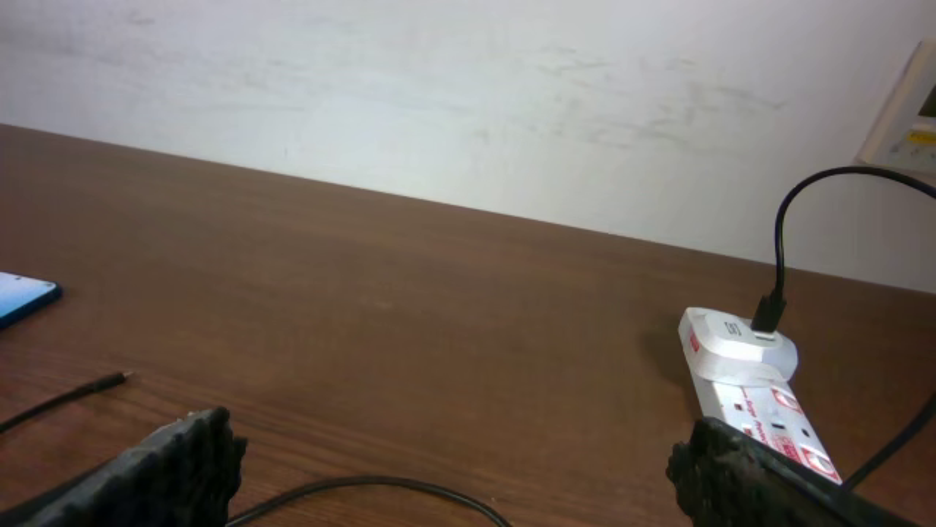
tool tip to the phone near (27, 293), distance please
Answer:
17.3 in
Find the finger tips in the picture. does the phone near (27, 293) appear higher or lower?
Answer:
higher
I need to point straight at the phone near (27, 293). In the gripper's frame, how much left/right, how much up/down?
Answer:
left 13.6 in, down 4.1 in
